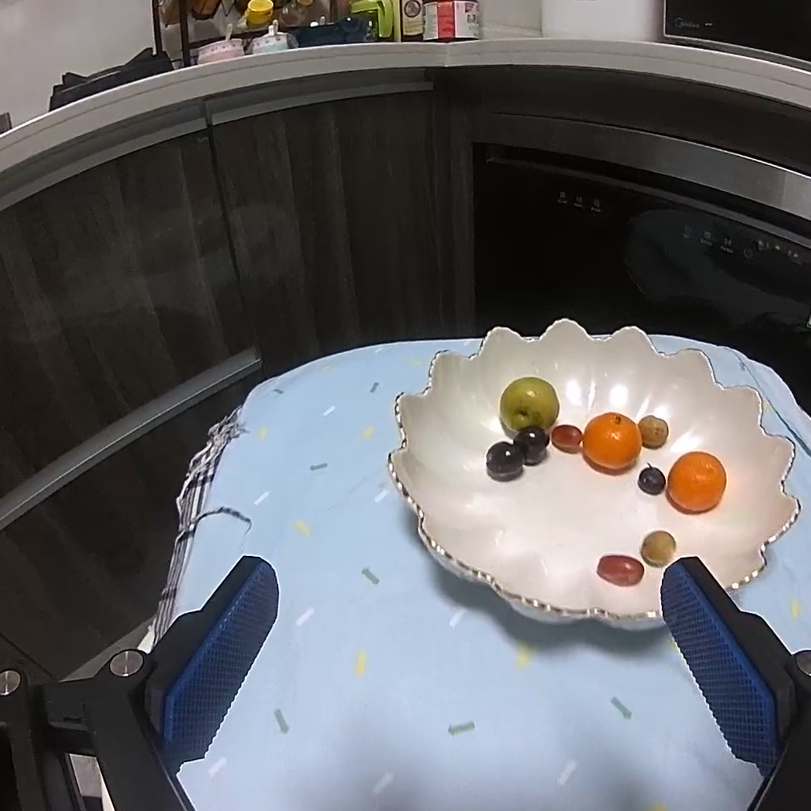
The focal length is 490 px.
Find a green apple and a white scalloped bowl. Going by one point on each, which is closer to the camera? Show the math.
Green apple: at (530, 401), depth: about 37.8 cm
White scalloped bowl: at (530, 535), depth: about 32.8 cm
Depths: 32.8 < 37.8
Answer: white scalloped bowl
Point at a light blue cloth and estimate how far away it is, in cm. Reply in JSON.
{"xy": [419, 752], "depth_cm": 22.0}
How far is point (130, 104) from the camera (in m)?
0.332
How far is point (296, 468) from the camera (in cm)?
38.5
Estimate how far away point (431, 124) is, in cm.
66.3
